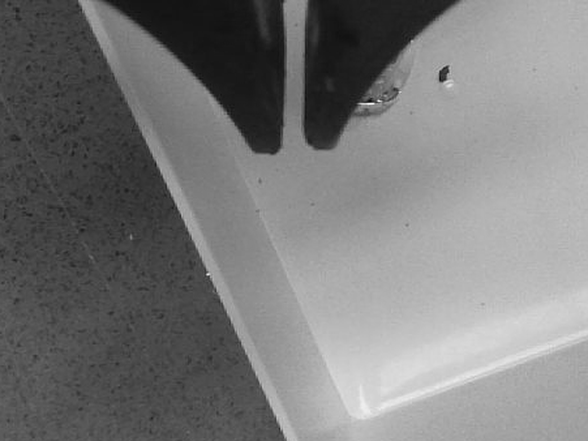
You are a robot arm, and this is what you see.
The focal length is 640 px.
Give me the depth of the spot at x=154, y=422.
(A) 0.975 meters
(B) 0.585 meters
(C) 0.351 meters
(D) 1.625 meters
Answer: C
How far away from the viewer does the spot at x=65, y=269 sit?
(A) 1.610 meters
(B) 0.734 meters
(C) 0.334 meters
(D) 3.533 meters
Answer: C
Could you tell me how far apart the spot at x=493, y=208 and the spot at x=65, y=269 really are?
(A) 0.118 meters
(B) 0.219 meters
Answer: B
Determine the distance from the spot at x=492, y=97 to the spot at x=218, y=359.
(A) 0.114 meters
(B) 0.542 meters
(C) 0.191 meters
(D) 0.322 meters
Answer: C
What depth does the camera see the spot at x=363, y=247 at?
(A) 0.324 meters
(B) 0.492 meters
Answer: A
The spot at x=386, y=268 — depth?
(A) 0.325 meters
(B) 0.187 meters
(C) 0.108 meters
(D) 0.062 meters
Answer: A
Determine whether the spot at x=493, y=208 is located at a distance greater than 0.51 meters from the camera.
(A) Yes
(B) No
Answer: B
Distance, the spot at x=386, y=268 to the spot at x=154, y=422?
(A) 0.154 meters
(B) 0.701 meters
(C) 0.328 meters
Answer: A
